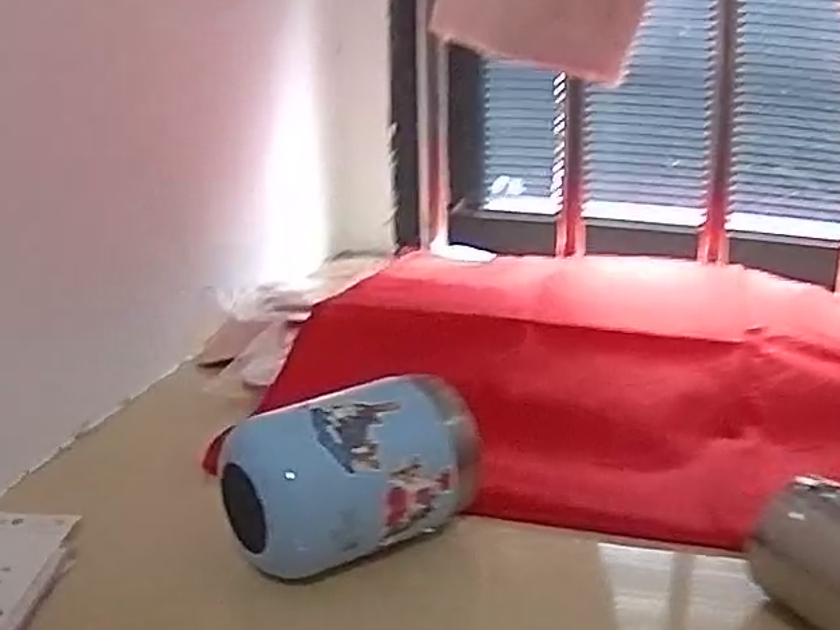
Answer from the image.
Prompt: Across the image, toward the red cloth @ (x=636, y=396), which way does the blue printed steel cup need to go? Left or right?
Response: Right.

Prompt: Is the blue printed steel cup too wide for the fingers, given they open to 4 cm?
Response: Yes.

